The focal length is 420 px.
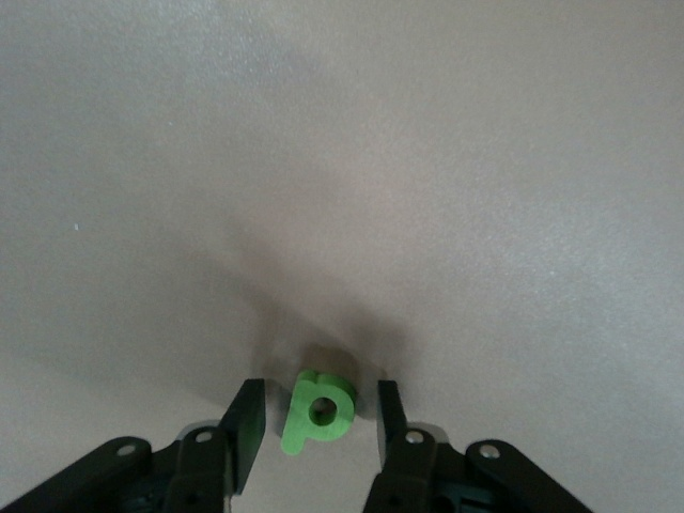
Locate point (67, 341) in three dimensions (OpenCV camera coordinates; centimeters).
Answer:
(-10.3, 3.0, 15.3)

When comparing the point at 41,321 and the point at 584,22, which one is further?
the point at 41,321

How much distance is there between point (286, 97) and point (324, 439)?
120 mm

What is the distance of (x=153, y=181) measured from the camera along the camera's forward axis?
0.140 meters

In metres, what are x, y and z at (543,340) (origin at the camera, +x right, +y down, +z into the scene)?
(0.072, 0.029, 0.150)

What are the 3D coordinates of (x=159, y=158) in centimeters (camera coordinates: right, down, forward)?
(-6.2, -3.4, 13.8)

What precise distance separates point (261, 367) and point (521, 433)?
0.103 m

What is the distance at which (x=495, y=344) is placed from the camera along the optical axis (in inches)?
5.94

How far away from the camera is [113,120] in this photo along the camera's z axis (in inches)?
5.35

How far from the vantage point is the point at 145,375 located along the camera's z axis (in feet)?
0.509

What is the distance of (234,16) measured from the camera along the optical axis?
0.422 feet

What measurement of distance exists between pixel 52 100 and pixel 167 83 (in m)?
0.039

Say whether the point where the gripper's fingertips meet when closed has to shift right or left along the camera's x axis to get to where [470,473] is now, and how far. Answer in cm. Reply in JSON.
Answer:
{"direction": "right", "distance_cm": 4.3}

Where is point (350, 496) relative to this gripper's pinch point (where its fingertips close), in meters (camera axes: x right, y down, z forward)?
(0.012, 0.032, 0.001)

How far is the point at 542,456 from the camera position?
16.1 centimetres

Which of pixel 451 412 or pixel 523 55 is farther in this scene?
pixel 451 412

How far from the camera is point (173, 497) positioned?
0.085 metres

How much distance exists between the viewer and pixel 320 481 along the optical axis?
16.4cm

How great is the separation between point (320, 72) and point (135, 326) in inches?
4.36

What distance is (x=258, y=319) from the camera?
0.150m

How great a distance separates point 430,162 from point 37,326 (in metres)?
0.153

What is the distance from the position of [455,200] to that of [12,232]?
155 mm

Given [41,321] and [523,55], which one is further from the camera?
[41,321]

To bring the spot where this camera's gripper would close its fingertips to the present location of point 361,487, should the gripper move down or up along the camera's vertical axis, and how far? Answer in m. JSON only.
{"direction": "down", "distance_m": 0.028}

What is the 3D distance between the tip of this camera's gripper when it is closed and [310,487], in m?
0.029
